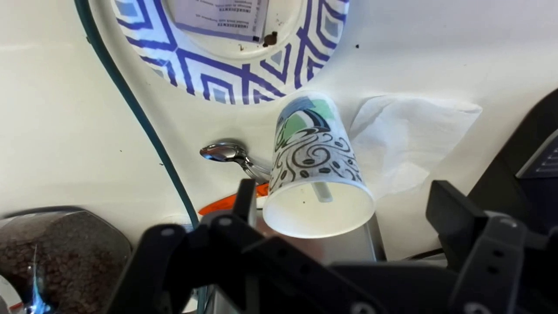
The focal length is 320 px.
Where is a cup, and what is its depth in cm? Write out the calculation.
Location: (318, 205)
Opposite edges: (314, 237), (334, 104)
Size in the image = √((334 - 314)² + (237 - 104)²) = 134 px
Real size ≈ 12.3 cm
Depth = focal length · real size / size in the image = 320 · 12.3 / 134 = 29.4 cm
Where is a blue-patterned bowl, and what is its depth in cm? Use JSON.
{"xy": [250, 76], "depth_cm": 26.4}
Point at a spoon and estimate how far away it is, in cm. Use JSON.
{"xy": [225, 151], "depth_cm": 34.3}
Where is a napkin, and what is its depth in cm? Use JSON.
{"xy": [407, 130], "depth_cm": 33.8}
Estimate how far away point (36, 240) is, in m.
0.38
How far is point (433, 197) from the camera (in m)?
0.15
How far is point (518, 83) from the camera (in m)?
0.30
